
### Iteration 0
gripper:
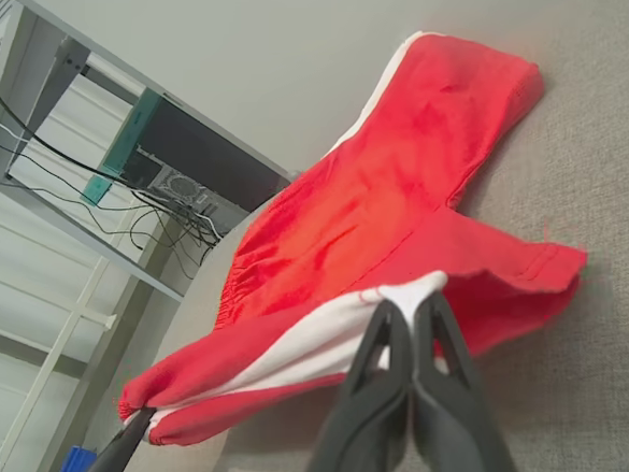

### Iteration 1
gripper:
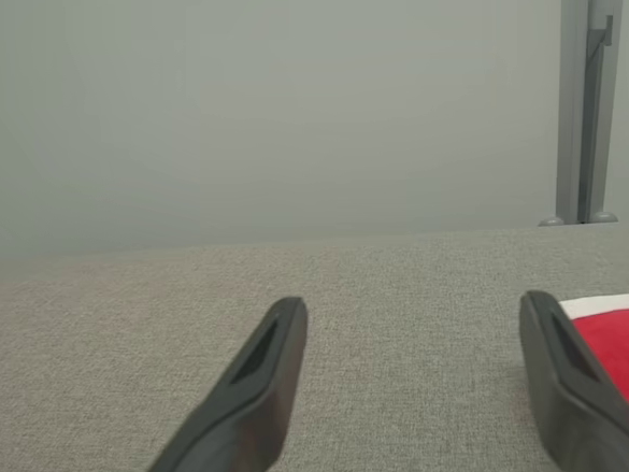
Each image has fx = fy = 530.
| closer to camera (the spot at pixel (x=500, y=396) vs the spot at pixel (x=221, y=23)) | The spot at pixel (x=500, y=396). |
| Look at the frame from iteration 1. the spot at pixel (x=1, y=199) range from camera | 89 cm. |
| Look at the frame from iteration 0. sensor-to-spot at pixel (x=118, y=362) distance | 205 cm. |
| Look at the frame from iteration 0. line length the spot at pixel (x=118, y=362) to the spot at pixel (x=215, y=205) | 84 cm. |
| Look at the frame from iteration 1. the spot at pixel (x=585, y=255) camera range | 38 cm. |
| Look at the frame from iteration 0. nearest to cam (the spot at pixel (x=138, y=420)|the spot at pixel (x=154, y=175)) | The spot at pixel (x=138, y=420). |
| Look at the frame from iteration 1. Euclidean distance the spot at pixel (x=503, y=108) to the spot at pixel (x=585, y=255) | 35 cm. |
